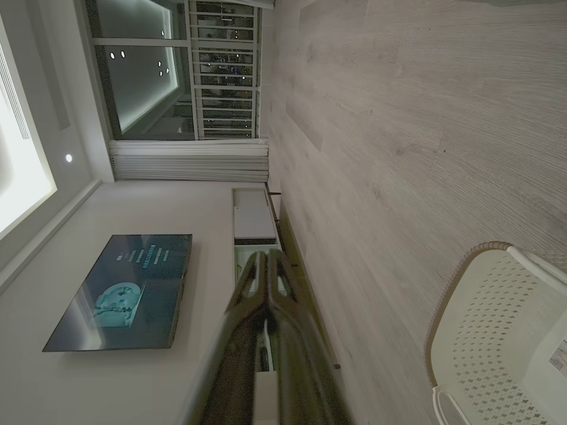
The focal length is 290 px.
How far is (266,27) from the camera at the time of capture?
353.2cm

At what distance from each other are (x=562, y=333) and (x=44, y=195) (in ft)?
12.827

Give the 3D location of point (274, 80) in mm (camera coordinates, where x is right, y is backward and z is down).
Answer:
(-106, -3389, -1505)

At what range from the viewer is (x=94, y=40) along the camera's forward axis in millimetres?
3751

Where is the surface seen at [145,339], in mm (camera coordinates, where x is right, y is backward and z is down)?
(-807, -1685, 747)

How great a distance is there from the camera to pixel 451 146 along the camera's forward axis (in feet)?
2.288

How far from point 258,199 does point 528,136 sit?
235.8 centimetres

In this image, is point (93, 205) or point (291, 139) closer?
point (291, 139)

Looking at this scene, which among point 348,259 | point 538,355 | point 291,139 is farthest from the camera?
point 291,139

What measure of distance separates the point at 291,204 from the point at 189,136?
8.157 feet

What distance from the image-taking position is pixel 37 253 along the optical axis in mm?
2454

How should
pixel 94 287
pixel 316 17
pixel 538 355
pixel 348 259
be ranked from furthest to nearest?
pixel 94 287
pixel 316 17
pixel 348 259
pixel 538 355

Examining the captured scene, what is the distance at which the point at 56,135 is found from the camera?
3260 millimetres

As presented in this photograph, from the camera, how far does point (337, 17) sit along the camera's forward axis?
138.1cm

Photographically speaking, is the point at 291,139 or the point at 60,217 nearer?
the point at 291,139

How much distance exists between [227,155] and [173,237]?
1.689m

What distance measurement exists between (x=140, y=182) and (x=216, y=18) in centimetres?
236.0

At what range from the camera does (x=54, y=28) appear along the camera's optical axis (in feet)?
10.514

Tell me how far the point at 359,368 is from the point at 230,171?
3.222m

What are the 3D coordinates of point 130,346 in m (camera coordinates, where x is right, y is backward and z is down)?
(-0.872, -1.636, 0.769)

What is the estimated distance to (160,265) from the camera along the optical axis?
89.63 inches

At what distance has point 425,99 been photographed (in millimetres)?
780

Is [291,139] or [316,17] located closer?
[316,17]
